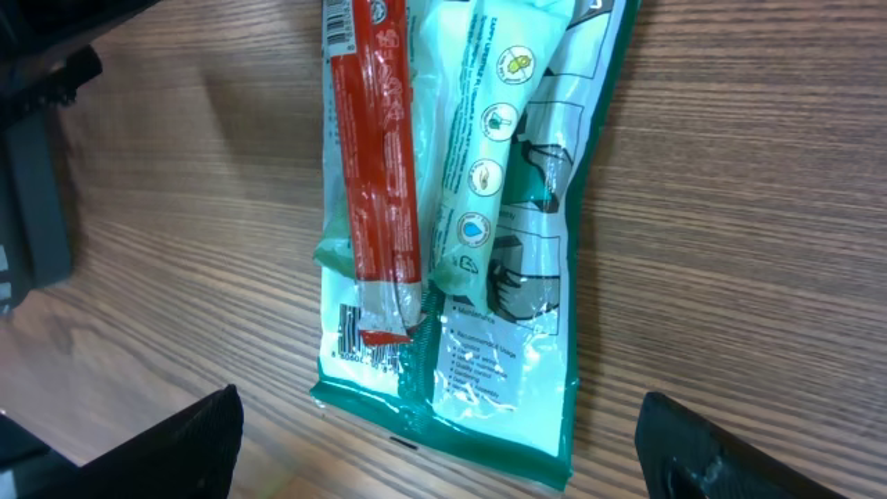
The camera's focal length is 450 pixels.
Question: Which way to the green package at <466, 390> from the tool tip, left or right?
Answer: Should be right.

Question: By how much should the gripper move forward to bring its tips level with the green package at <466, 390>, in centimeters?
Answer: About 8.5 cm along the axis.

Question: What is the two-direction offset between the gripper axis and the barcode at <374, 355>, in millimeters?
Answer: It's 33 mm left and 72 mm down in the gripper's frame.

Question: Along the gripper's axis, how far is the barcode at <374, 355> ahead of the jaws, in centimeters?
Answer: About 11.2 cm along the axis.

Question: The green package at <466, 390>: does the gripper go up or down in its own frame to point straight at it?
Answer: It's down in the gripper's frame.

